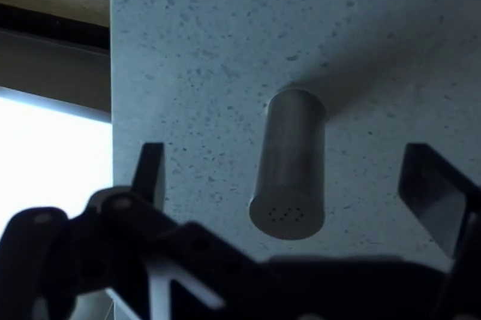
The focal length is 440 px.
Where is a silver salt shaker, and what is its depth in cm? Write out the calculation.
Position in the image: (292, 153)
Endpoints: (259, 163), (324, 164)
Size in the image = sqrt((324 - 259)**2 + (164 - 163)**2) = 65 px
Actual size ~ 3.0 cm
Depth = focal length * actual size / size in the image = 440 * 3.0 / 65 = 20.3 cm
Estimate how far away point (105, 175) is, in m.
0.920
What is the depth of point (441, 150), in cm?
24.9
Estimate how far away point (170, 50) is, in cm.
25.2
